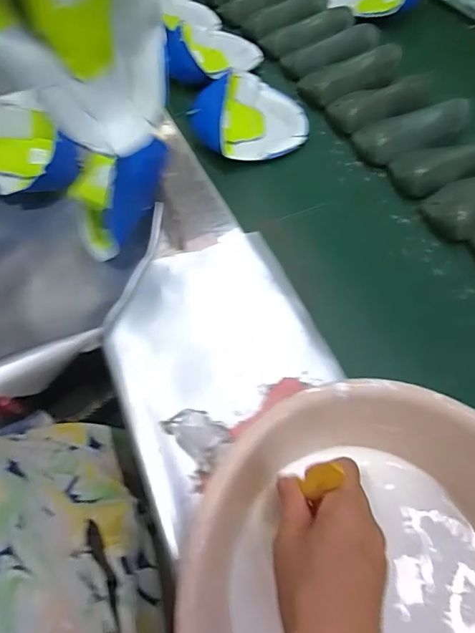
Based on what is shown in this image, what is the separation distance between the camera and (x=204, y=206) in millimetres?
666

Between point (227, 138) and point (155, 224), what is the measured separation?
0.850ft

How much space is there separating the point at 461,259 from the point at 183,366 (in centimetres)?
43.6

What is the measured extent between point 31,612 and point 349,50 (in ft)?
3.144

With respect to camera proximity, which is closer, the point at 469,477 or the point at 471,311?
the point at 469,477

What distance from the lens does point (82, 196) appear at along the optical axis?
55.5 cm

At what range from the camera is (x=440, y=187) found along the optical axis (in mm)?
694

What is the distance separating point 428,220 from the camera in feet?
2.256

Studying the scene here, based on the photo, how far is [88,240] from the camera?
576mm

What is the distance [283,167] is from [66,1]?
476mm

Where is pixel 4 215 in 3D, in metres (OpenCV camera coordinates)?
(-0.362, -0.165, 0.653)

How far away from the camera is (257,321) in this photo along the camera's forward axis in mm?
580

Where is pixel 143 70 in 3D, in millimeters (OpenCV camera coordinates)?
(-95, -250, 397)

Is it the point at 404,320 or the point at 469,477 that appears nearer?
the point at 469,477

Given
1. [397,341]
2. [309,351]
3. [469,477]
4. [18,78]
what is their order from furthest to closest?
[397,341] > [309,351] > [469,477] > [18,78]

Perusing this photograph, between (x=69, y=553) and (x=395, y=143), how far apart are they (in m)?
0.712

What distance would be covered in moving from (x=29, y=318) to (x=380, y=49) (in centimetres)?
80.0

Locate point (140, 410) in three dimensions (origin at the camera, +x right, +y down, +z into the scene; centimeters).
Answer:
(-11.1, 9.6, 52.4)

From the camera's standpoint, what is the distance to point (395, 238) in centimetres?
68.4

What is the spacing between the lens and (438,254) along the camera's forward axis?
660 mm

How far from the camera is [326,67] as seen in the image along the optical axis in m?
0.815

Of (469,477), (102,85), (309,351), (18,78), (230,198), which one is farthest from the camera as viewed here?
(230,198)

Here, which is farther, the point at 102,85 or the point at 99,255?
the point at 99,255
